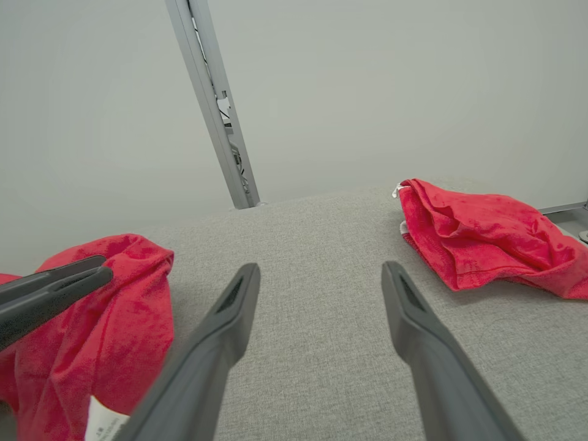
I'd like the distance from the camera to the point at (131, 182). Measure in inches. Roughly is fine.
About 29 inches.
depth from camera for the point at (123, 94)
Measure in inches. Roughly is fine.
About 26 inches.
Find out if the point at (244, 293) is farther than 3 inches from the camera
Yes.
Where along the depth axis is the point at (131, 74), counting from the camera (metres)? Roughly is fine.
About 0.64 metres.
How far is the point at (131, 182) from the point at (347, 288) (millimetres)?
About 646 millimetres.
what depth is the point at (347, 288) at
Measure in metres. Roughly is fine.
About 0.27 metres.
